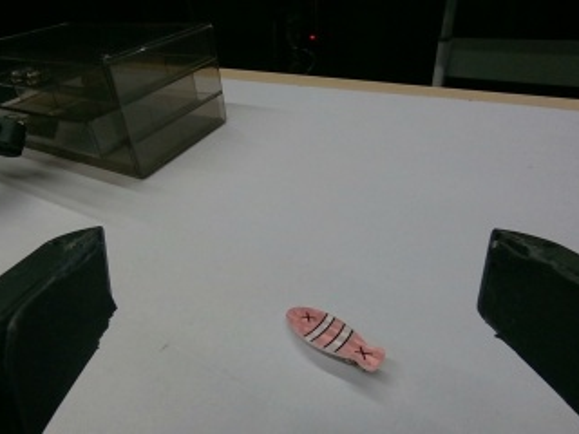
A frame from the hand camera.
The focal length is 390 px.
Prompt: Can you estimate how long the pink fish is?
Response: 0.054 m

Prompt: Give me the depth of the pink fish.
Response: 0.196 m

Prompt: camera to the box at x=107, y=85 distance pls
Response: 0.299 m

